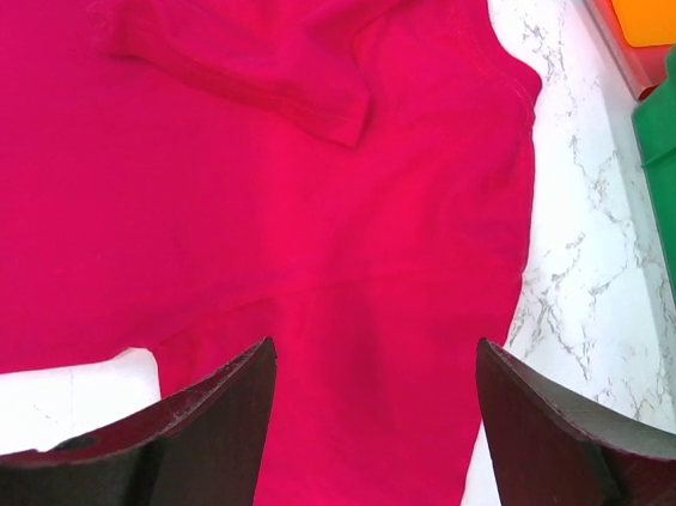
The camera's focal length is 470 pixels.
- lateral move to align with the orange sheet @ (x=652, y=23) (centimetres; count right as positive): 19
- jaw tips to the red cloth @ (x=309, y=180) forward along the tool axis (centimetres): 15
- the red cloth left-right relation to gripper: left
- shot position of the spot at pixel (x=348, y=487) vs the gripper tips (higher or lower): lower
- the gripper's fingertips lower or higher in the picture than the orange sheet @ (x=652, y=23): lower
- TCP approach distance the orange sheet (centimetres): 27
